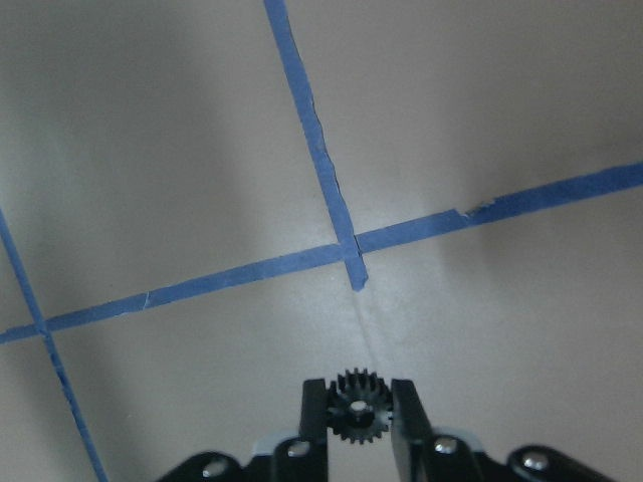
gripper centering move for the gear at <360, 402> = 0.1 cm to the right, then 0.3 cm up.
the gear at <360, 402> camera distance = 15.9 cm.
